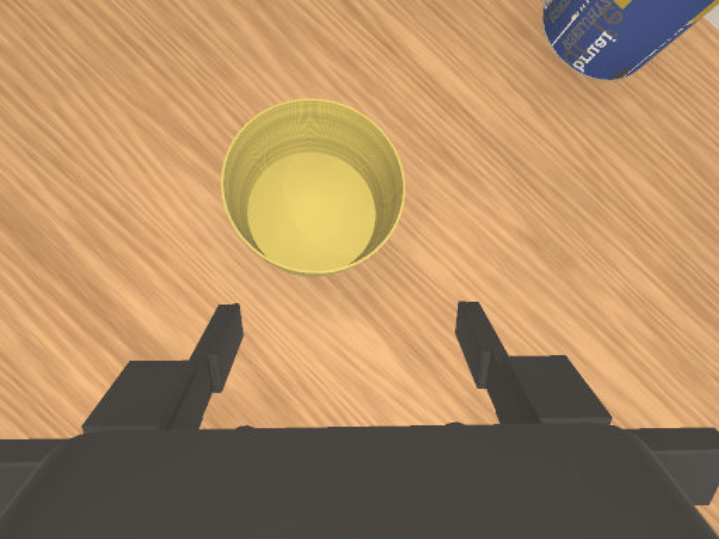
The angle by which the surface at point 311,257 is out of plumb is 90°.
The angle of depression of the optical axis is 78°.
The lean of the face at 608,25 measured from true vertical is 0°.
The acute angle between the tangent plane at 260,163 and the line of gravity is 9°.
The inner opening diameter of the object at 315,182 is 0.08 metres.
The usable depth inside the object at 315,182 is 0.04 metres.
